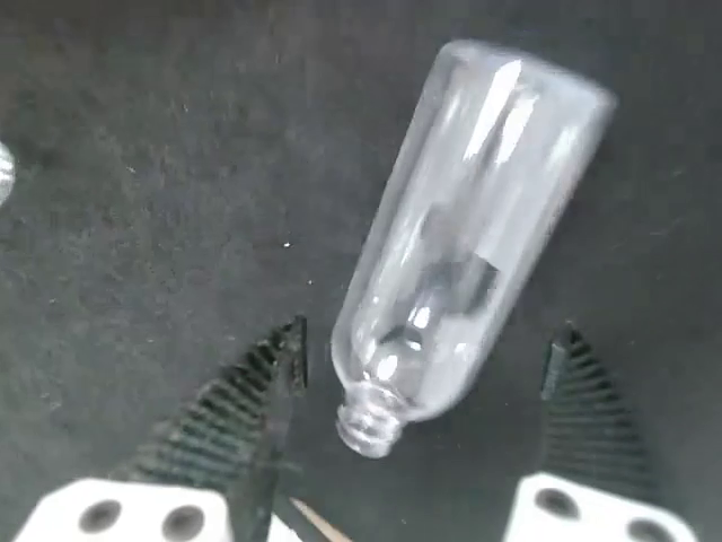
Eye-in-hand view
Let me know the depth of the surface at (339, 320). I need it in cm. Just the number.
15.8
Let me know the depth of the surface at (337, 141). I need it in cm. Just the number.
14.1
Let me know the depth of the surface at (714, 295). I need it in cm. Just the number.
15.8
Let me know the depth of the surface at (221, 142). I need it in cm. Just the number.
14.1
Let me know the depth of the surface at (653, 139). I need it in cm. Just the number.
14.3
